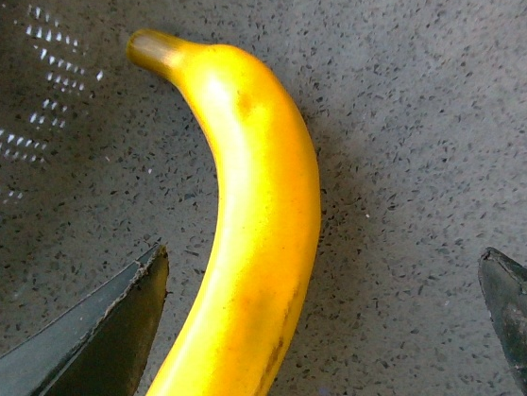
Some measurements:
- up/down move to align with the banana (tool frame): 3.3 centimetres down
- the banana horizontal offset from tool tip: 2.6 centimetres left
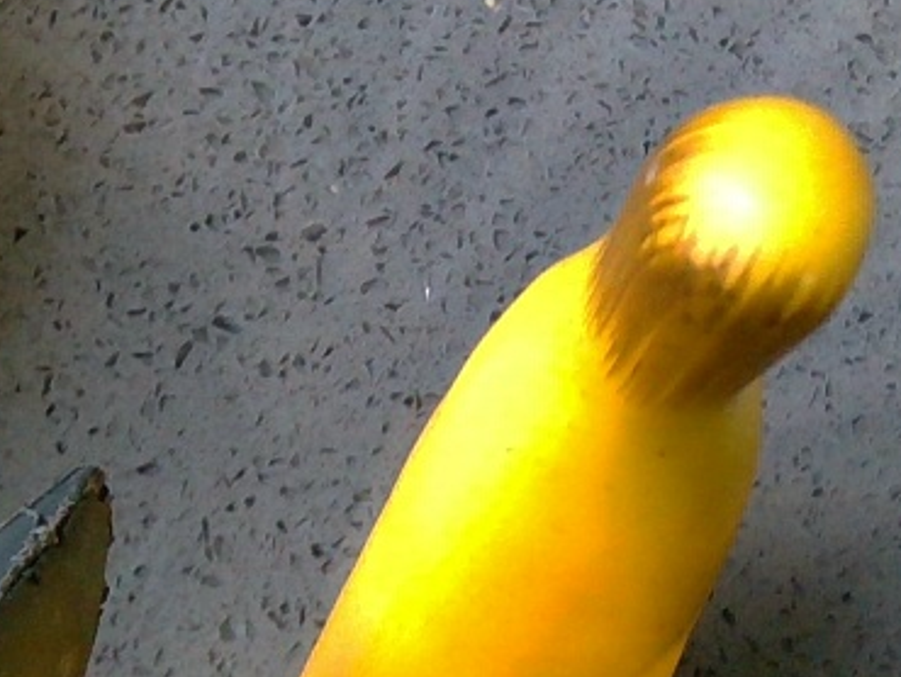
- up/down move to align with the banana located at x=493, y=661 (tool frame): 0.4 centimetres down
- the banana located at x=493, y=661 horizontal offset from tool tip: 0.2 centimetres left
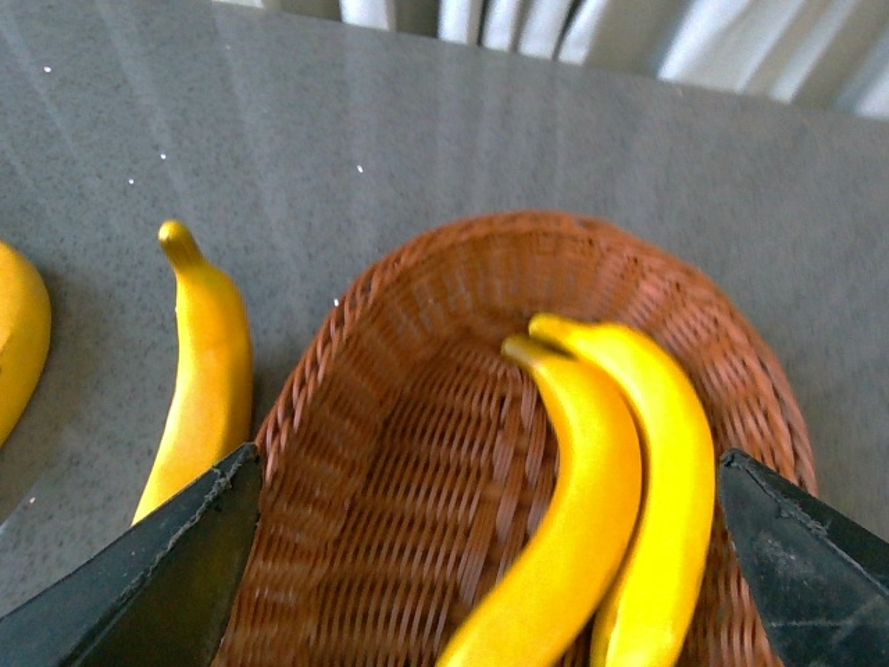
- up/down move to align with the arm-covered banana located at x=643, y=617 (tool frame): 14.0 centimetres down
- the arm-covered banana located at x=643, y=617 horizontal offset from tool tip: 7.3 centimetres right
